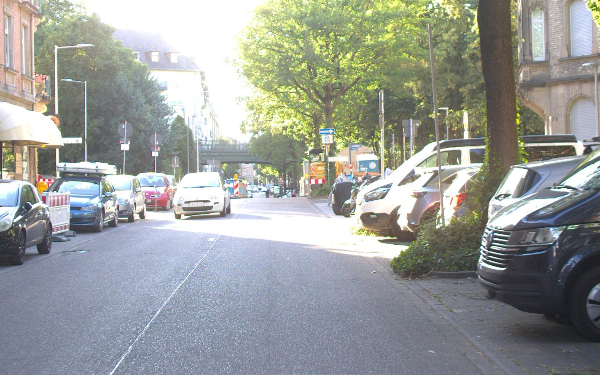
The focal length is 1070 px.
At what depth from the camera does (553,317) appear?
9111 mm

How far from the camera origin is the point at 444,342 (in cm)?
959

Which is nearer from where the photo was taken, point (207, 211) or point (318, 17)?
point (207, 211)

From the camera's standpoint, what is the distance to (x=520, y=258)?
30.5 feet

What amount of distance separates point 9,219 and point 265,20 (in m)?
36.8

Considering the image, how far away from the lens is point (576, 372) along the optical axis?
8.10 m

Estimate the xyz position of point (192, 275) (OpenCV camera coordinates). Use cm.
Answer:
(-155, 133, 1568)

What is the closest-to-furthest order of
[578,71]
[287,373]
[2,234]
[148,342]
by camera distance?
1. [287,373]
2. [148,342]
3. [2,234]
4. [578,71]

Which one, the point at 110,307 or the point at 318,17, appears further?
the point at 318,17

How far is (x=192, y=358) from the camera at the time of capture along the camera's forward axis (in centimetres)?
886

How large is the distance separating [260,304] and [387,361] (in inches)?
141

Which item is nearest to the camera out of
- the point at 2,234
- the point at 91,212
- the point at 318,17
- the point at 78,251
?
the point at 2,234

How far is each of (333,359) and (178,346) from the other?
1551 mm

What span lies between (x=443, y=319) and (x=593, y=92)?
30.1m

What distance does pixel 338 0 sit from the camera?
54598 mm

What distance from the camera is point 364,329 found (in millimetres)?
10466

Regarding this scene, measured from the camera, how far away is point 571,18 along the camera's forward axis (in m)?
40.3

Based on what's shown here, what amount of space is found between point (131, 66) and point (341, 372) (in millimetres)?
65849

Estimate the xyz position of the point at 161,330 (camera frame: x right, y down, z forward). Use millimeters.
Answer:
(-1321, 1412, 10373)

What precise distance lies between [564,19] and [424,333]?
106 feet

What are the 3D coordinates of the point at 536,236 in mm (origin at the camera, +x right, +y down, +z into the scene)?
(2085, 454, 9373)

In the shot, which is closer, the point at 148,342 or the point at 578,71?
the point at 148,342

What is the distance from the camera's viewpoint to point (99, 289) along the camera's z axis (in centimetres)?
1422
